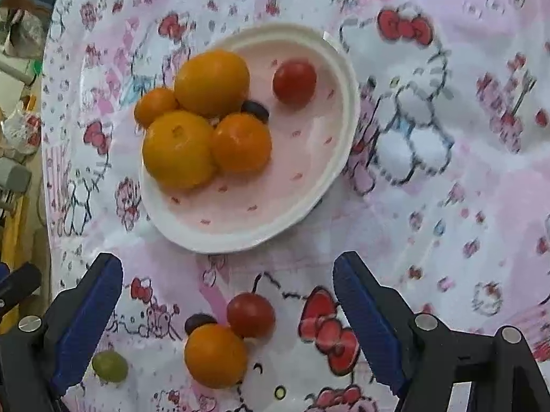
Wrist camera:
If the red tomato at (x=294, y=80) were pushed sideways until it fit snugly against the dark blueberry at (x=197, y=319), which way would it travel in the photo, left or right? Left
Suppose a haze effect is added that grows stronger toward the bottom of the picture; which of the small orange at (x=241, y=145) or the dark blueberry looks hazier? The dark blueberry
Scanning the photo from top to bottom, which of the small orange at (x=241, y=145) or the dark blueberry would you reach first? The small orange
